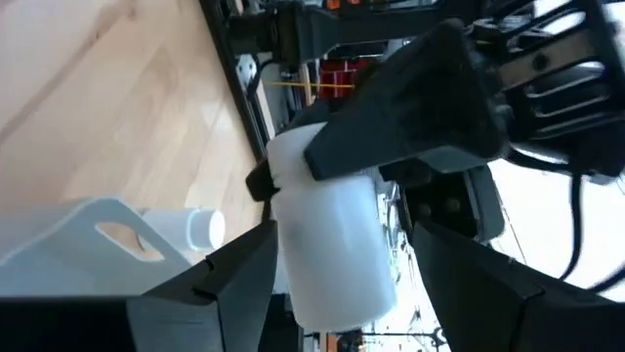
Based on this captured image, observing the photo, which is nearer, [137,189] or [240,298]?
[240,298]

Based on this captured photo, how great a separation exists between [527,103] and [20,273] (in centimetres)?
28.0

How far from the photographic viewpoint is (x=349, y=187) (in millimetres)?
115

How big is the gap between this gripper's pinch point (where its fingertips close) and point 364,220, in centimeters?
1.2

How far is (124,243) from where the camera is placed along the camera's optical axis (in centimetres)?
27.0

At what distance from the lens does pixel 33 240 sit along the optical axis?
123 millimetres

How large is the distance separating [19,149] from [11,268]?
2.69 inches

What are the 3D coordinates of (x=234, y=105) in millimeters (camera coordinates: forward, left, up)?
(562, 140, 128)

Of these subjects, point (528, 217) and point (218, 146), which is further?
point (528, 217)

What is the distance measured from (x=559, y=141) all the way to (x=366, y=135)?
9.1cm

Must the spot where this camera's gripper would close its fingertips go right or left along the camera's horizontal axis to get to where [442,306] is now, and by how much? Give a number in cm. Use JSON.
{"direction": "right", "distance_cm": 2.5}

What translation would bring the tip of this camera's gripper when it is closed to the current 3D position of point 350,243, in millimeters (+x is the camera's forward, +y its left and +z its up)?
(5, -3, -5)

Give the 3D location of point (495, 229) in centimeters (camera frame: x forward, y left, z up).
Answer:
(17.9, -10.4, -3.0)

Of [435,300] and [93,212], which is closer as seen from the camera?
[435,300]

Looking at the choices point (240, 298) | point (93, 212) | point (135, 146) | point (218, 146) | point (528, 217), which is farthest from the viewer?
point (528, 217)

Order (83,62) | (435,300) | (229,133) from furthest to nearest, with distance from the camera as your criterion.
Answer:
(229,133), (83,62), (435,300)

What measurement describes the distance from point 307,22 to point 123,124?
0.288m

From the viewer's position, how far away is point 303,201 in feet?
0.375

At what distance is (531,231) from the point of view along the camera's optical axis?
9.112ft

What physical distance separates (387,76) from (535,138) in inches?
2.81

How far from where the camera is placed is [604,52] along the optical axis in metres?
0.108

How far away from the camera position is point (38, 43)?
0.646 ft

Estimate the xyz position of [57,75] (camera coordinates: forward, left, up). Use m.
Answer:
(0.209, 0.171, 0.068)

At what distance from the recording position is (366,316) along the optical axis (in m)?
0.114

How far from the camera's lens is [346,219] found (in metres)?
0.114

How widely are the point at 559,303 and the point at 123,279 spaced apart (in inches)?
10.38

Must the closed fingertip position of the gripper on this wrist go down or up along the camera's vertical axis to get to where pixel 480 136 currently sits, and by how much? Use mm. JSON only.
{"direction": "up", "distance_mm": 35}
